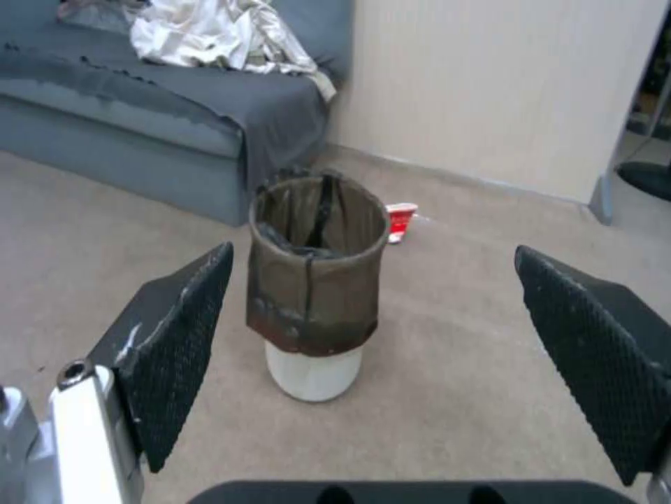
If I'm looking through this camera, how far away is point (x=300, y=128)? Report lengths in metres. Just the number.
1.18

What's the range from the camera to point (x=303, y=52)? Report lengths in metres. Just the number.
1.32

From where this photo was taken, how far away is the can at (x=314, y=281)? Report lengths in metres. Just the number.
0.49

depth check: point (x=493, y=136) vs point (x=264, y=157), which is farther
point (x=493, y=136)

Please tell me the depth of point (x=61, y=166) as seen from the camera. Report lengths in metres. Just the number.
1.19

